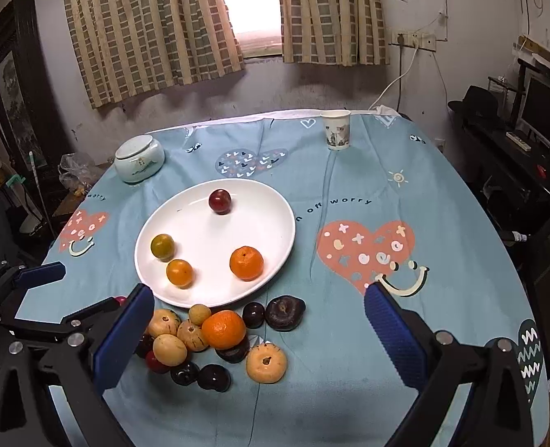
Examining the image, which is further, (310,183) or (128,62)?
(128,62)

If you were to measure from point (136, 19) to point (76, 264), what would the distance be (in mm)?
1155

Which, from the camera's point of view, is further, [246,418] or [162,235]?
[162,235]

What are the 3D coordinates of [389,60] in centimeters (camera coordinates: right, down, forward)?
(50.9, -69.5, 84.1)

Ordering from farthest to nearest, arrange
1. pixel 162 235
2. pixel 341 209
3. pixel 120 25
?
pixel 120 25 > pixel 341 209 > pixel 162 235

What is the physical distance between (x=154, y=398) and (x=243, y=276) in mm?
200

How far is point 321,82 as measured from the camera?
1.045 m

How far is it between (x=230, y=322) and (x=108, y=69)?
4.261 feet

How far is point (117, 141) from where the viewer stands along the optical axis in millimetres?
1254

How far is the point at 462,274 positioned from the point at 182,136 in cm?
77.8

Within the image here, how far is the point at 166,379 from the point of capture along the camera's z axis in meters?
0.242

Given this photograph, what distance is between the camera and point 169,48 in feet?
2.747

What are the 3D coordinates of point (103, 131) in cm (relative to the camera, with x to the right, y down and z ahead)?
(-104.4, -55.6, 120.6)

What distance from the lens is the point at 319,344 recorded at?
26.8 centimetres

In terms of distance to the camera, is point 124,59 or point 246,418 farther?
point 124,59

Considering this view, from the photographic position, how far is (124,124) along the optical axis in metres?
1.186

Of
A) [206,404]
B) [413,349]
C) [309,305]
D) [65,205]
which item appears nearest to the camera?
[413,349]

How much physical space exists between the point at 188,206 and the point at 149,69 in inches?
38.67

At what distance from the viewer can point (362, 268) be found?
332 mm

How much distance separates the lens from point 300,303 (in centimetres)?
28.8

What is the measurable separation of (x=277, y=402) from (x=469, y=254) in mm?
341

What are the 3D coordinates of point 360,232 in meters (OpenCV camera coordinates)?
(0.131, 0.014, 0.372)

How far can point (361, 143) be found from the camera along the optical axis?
556 mm
